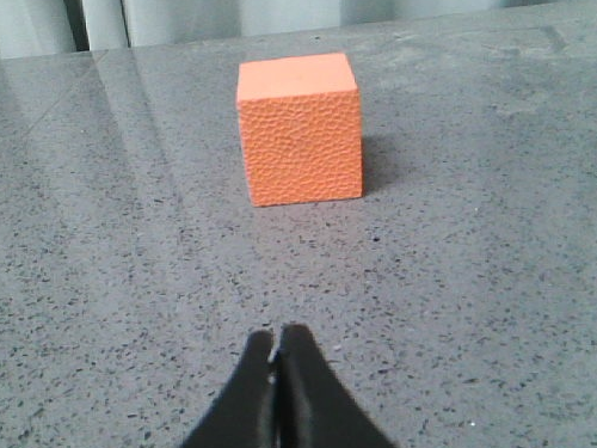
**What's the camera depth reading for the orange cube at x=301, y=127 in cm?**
Somewhere near 29.2 cm.

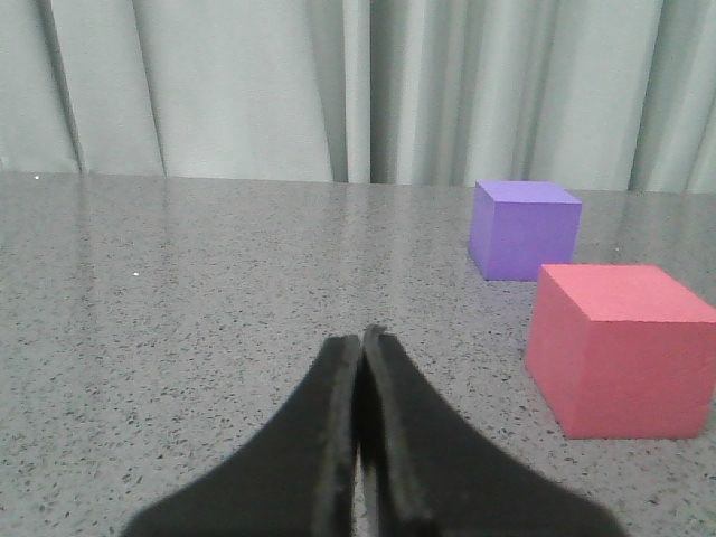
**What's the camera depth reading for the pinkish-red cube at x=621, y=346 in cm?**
Somewhere near 22.8 cm.

